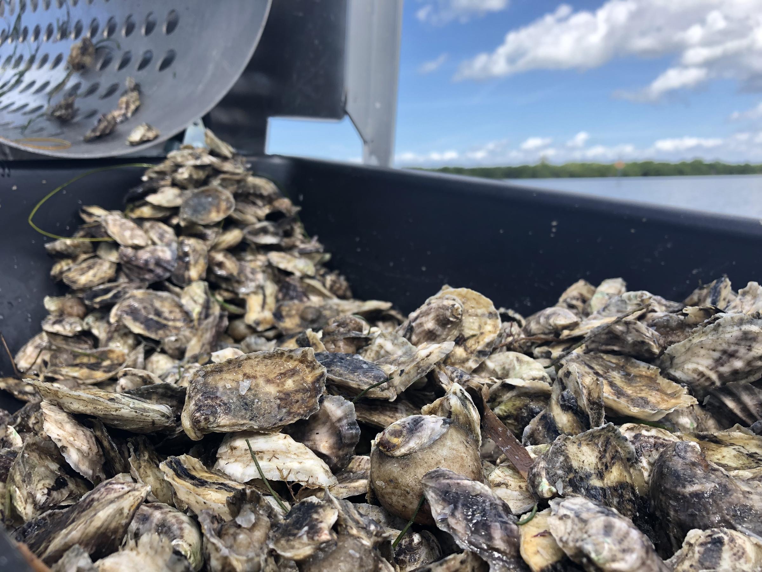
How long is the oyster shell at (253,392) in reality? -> 7.5 centimetres
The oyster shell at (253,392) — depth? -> 29.7 centimetres
